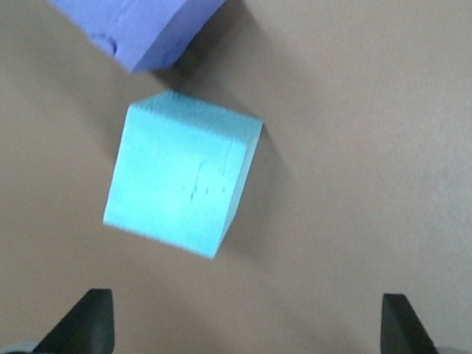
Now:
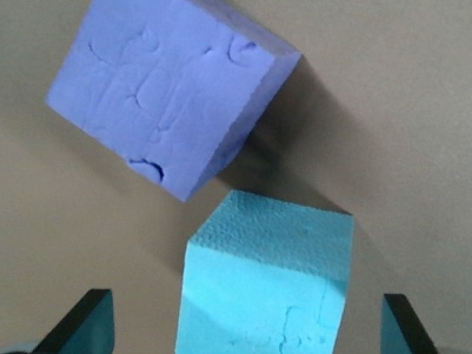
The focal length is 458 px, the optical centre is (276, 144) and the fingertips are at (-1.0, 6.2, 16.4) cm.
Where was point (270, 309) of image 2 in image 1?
[187, 163]
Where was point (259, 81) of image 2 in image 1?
out of view
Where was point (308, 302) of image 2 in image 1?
[216, 158]
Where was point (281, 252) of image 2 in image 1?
[201, 122]
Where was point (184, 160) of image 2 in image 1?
[134, 38]
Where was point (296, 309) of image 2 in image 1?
[206, 164]
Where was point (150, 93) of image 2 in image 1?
out of view
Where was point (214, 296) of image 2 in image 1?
[145, 151]
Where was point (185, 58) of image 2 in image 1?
out of view
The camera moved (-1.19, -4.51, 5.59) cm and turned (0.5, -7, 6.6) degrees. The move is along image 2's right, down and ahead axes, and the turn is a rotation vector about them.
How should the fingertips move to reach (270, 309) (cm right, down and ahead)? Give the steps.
Match in image 1: (187, 163)
Lens distortion: small
Corrected for the turn = (187, 163) rotated by (-0.5, 7, -6.6) degrees = (247, 173)
Shift in y = 173 - 309 = -136 px
Pixels from centre = 173 - 144 = 29 px
Depth = (focal length * move down - pixels from centre * move ahead) / shift = (458 * (-4.51) - 29 * 5.59) / (-136) = (-2065.58 - 162.11) / (-136) = -2227.69 / (-136) = 16.4 cm
Right of the camera = (x - centre x) * depth / focal length = (270 - 276) * 16.4 / 458 = -0.2 cm
Down from the camera = (y - centre y) * depth / focal length = (309 - 144) * 16.4 / 458 = 5.9 cm
Offset = (right, down, depth) - fingertips = (-0.2, 5.9, 16.4) - (-1.0, 6.2, 16.4) = (0.8, -0.3, 0.0) cm
Is that point where the fingertips would close? yes
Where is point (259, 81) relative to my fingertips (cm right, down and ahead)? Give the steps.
Match in image 1: out of view, so can't triangulate
Depth by eye ~ 14.6 cm
Right of the camera = (x - centre x) * depth / focal length = (259 - 276) * 14.6 / 458 = -0.5 cm
Down from the camera = (y - centre y) * depth / focal length = (81 - 144) * 14.6 / 458 = -2.0 cm
Offset = (right, down, depth) - fingertips = (-0.5, -2.0, 14.6) - (-1.0, 6.2, 16.4) = (0.5, -8.2, -1.8) cm
Is that point where the fingertips would close? no
